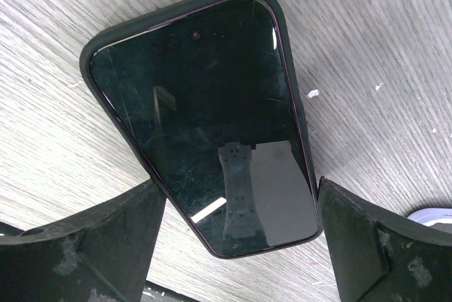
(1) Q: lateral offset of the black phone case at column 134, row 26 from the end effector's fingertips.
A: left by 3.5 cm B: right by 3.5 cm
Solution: A
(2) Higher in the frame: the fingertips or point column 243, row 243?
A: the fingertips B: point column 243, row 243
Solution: A
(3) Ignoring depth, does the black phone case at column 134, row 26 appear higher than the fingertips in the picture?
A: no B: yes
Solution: B
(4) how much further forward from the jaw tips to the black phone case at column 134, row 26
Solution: 0.9 cm.
